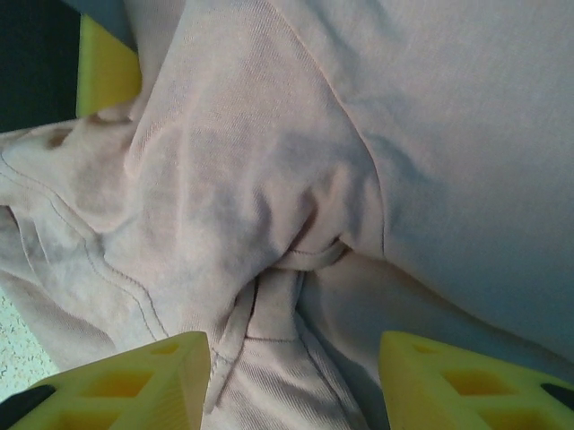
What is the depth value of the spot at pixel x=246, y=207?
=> 12.0 cm
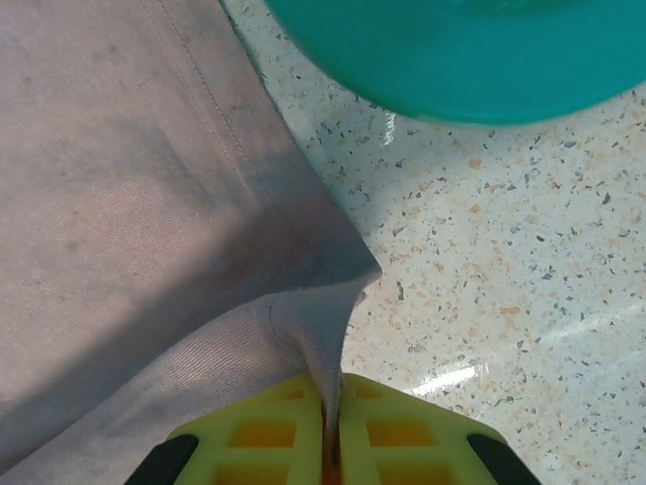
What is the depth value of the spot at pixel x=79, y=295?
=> 16.3 cm
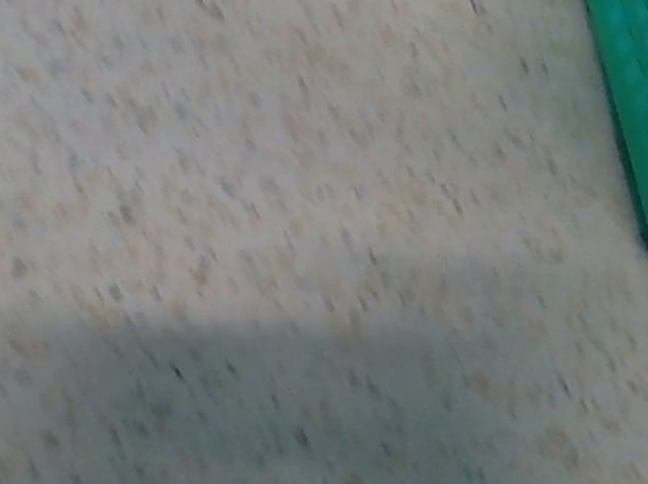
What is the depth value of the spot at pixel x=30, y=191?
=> 17.3 cm
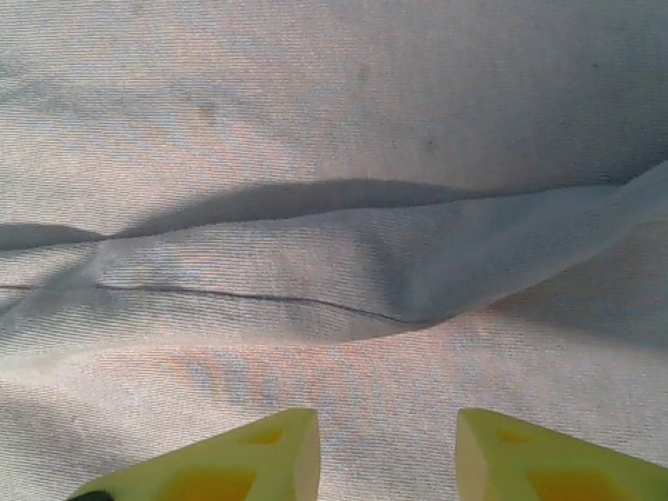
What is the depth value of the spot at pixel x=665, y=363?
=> 10.8 cm
